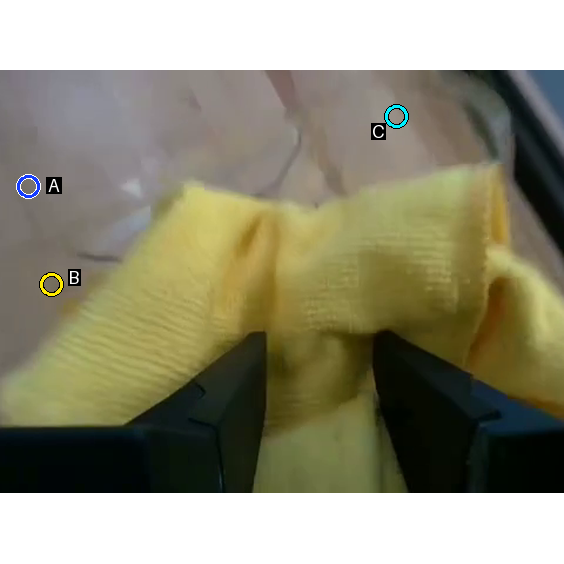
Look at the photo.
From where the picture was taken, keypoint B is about 7.8in away.
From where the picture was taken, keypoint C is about 8.3in away.
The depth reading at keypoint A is 8.1in.
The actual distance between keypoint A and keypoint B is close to 2.2in.
